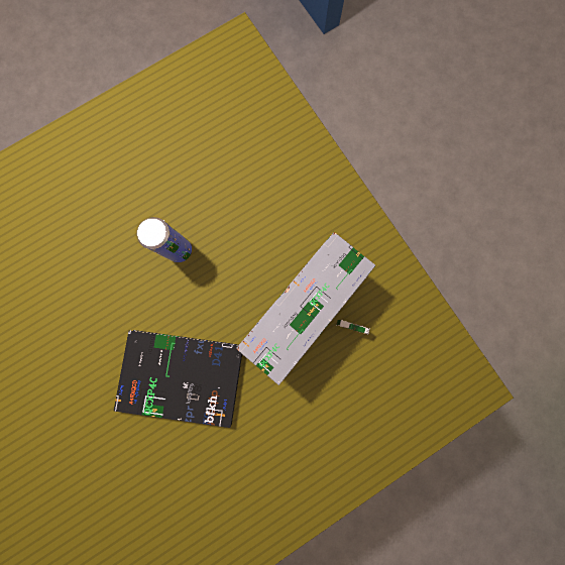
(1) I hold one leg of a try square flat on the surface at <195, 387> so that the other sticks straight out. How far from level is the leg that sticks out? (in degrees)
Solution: ~90 deg.
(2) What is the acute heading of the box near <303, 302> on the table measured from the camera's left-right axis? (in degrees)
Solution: ~50 deg.
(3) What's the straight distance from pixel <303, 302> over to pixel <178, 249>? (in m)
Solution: ~0.25 metres.
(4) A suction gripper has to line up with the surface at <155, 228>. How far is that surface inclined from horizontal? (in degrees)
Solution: ~0 deg.
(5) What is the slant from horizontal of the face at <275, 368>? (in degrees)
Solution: ~0 deg.
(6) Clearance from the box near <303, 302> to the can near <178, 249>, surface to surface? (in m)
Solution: ~0.20 metres.
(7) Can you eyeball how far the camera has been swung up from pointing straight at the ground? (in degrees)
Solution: ~6 deg.
